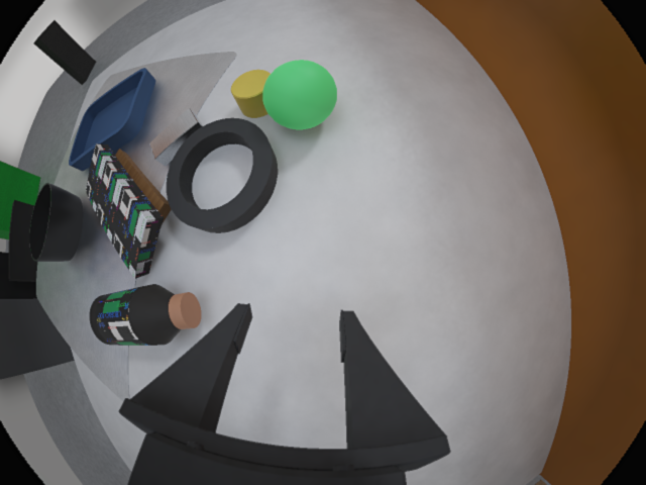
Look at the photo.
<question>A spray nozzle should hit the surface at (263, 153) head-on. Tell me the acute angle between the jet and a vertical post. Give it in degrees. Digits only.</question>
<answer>0</answer>
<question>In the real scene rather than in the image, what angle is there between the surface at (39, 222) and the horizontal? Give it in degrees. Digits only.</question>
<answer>87</answer>
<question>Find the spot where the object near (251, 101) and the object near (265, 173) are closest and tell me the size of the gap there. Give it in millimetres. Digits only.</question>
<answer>17</answer>
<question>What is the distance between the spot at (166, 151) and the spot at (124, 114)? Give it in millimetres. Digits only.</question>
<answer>177</answer>
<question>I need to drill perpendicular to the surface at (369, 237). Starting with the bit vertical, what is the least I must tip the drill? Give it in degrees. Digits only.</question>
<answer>0</answer>
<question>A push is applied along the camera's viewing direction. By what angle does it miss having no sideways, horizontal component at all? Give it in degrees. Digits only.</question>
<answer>7</answer>
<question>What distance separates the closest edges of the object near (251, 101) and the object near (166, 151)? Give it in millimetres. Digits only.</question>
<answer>44</answer>
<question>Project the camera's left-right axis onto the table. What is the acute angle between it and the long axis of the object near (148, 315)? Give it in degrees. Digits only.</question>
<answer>13</answer>
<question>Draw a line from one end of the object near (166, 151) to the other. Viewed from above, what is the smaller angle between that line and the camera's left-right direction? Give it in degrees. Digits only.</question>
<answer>37</answer>
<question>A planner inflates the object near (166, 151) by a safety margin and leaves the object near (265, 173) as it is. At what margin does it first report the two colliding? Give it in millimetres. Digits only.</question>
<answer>12</answer>
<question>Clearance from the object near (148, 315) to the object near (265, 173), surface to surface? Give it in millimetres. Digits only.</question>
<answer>54</answer>
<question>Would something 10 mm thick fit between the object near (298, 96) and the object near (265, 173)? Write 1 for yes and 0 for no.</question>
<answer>1</answer>
